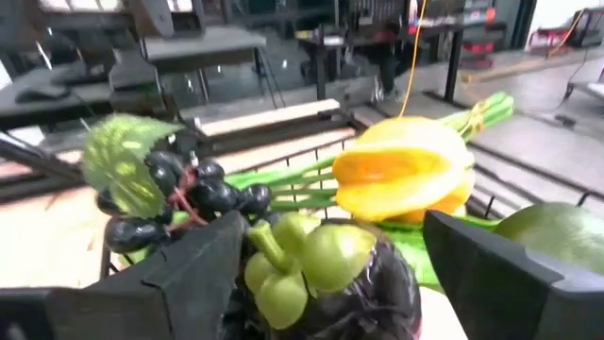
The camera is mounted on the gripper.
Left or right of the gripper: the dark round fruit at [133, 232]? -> left
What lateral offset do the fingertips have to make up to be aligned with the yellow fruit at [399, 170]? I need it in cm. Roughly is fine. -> right 4
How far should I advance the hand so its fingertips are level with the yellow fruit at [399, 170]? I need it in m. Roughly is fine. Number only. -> 0.07
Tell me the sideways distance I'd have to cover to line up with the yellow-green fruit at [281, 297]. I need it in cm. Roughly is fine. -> left 2
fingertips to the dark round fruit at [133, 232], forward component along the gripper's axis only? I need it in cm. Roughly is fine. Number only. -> 2
